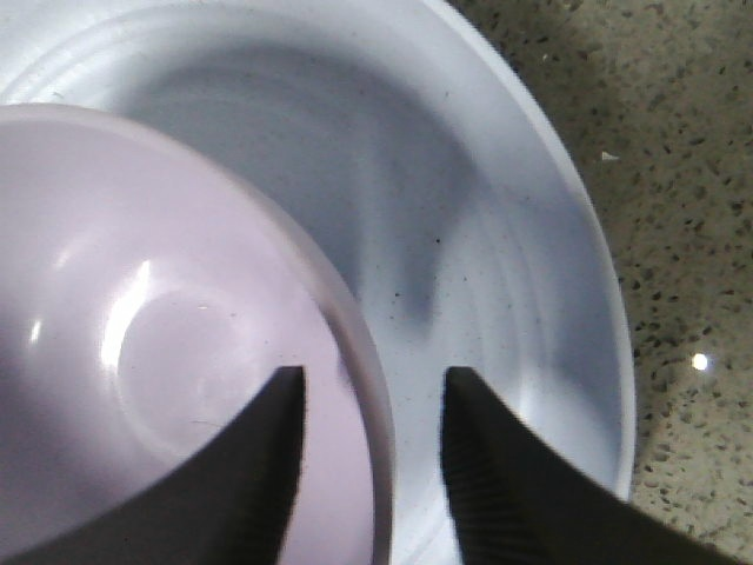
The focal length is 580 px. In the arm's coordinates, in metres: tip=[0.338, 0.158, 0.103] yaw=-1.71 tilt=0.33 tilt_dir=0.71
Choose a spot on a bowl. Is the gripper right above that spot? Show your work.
Bowl: pixel (160, 285)
Where the gripper would land: (397, 374)
Error right in the image ≈ -0.064 m
Error up in the image ≈ 0.017 m
Image right, in the arm's axes = (cos(yaw), sin(yaw)) = (cos(-1.71), sin(-1.71)) = (-0.139, -0.990)
Image up, in the arm's axes = (-sin(yaw), cos(yaw)) = (0.990, -0.139)
Move = error right × image right + error up × image up = -0.064 × (-0.139, -0.990) + 0.017 × (0.990, -0.139) = (0.026, 0.061) m
Target = tip + move = (0.338, 0.158) + (0.026, 0.061) = (0.364, 0.219) m
Length of the move = √(0.026² + 0.061²) = 0.066 m
Lined up (within 0.02 m)? 0.066 ≥ 0.02, so no
